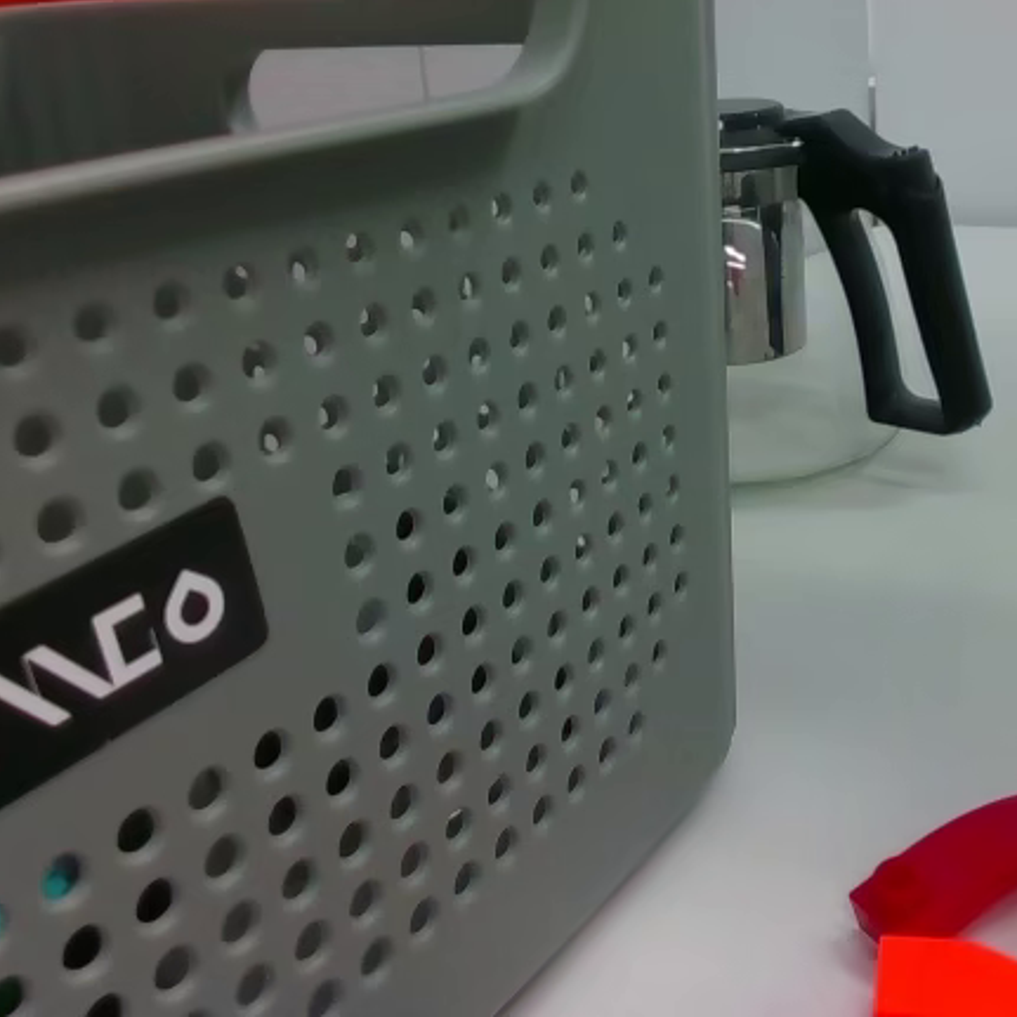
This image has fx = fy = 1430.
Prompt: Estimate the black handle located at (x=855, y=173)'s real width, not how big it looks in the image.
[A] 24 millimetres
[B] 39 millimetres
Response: B

